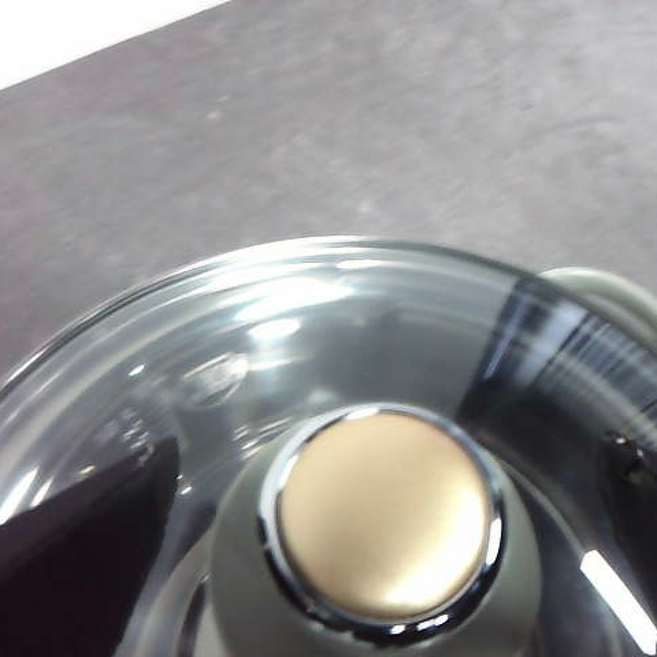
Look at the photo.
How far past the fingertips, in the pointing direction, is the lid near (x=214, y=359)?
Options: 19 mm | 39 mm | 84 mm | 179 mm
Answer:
84 mm
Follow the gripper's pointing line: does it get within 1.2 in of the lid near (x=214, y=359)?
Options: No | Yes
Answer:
No
